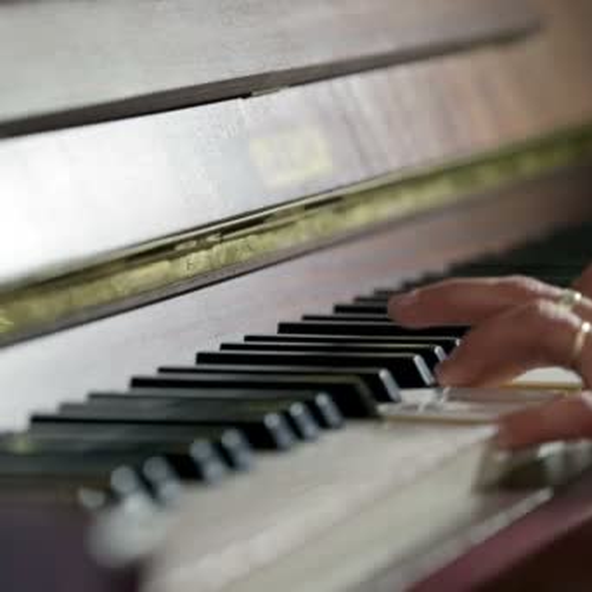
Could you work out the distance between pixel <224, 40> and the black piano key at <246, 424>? 11.5in
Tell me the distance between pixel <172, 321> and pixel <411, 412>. 5.9in
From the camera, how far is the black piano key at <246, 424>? 35.3in
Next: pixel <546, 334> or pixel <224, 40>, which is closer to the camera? pixel <546, 334>
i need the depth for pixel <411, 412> 37.2in
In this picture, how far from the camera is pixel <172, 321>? 41.4in
